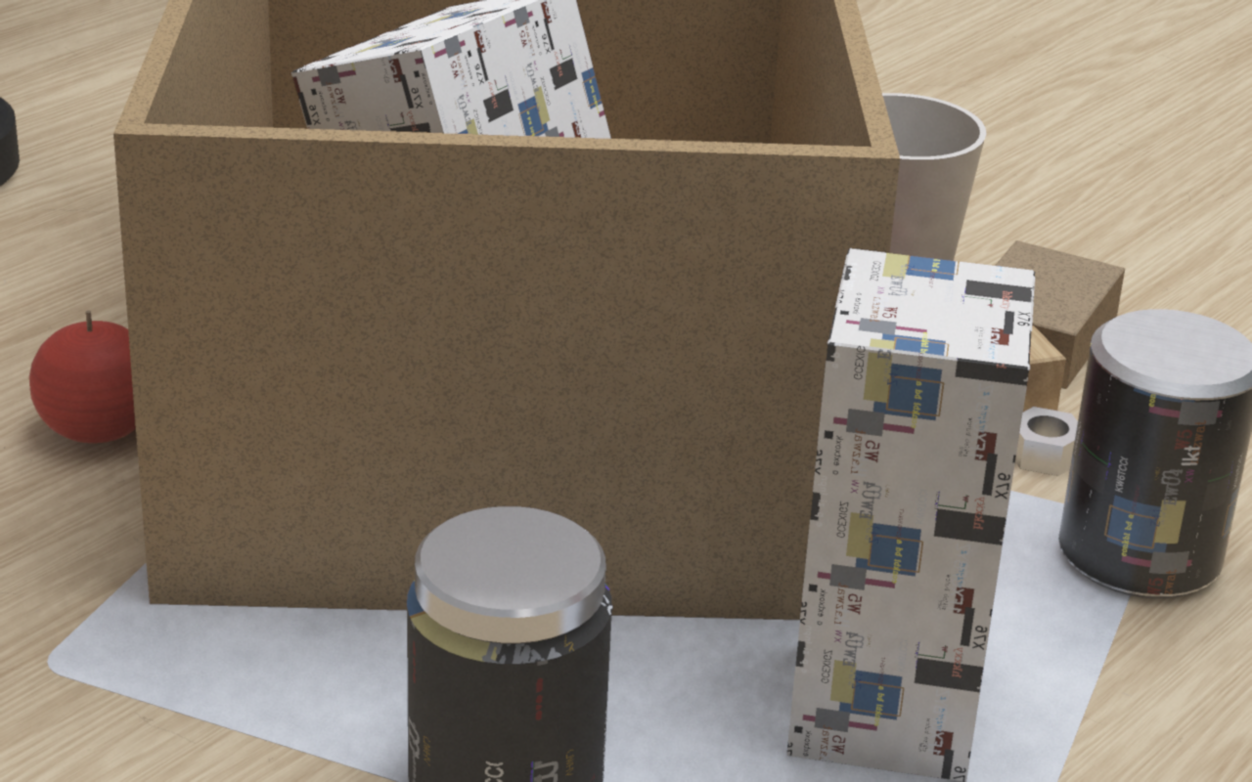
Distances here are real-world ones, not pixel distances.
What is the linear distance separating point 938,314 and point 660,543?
19.0cm

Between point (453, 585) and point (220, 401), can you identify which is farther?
point (220, 401)

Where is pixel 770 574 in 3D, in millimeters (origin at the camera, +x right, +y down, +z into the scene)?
(62, 78, 989)

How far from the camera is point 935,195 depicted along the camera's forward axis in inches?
45.76

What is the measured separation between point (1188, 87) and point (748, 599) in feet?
2.259

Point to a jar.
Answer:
[508, 650]

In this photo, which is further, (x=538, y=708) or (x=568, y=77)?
(x=568, y=77)

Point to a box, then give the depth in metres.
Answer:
[909,510], 0.855 metres

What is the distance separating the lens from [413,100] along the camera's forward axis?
0.953m

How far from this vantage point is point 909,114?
47.98 inches

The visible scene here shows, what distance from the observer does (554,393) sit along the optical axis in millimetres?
941

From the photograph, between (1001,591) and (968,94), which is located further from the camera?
(968,94)

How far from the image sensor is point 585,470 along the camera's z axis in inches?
37.81

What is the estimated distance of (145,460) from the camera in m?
0.955

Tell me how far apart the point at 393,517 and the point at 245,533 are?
63 millimetres

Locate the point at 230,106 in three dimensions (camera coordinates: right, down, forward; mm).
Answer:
(-192, -139, 1127)

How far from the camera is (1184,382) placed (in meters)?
0.972

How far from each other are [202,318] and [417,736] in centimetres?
19.0

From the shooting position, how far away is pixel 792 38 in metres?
1.206
